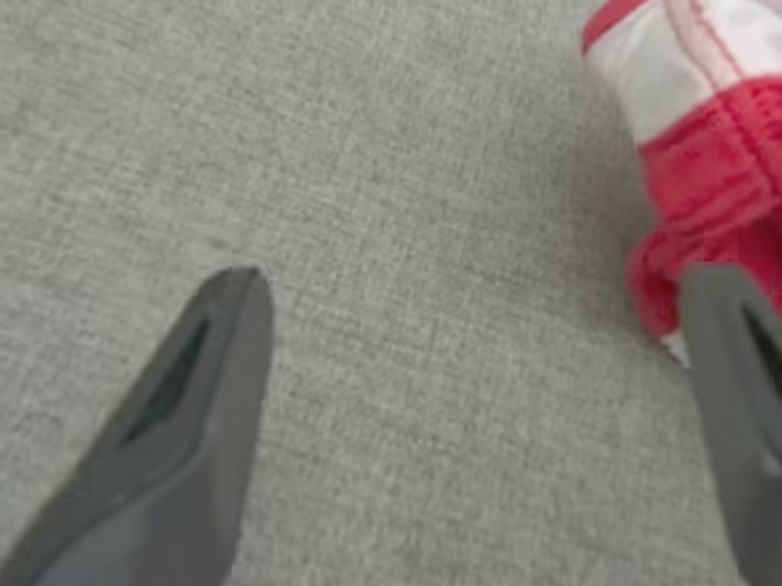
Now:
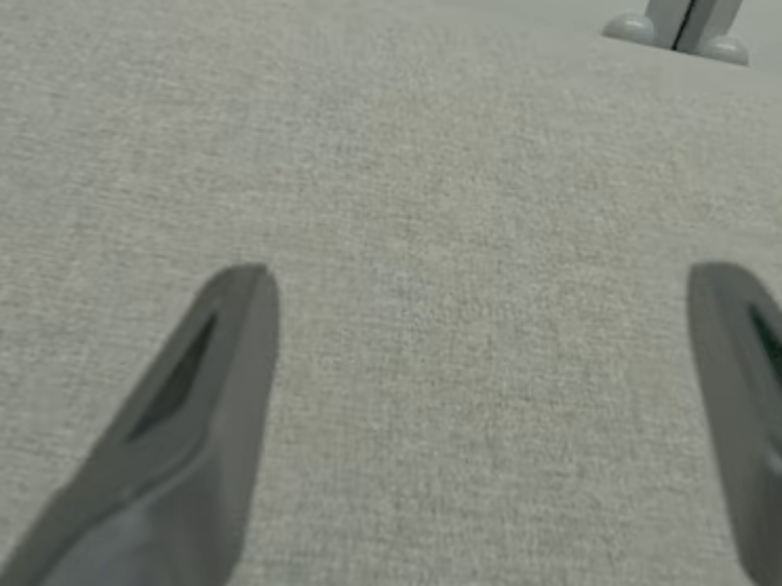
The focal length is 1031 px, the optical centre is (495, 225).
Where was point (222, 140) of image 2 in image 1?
out of view
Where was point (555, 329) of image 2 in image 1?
out of view
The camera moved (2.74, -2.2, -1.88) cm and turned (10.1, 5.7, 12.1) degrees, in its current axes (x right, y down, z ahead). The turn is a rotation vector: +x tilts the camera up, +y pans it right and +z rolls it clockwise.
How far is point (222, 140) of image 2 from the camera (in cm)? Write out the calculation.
Same point in image 1: out of view, so can't triangulate
Depth by eye ~ 27.1 cm
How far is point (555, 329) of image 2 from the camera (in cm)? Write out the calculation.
Same point in image 1: out of view, so can't triangulate
Depth by eye ~ 23.9 cm
